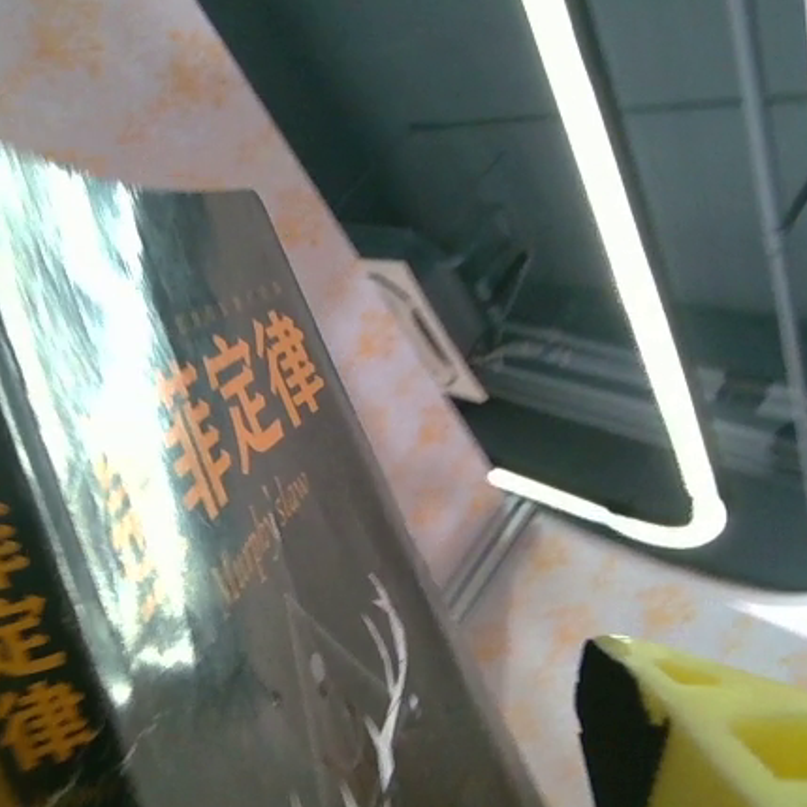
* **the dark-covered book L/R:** Left
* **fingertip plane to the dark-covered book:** 0.6 cm
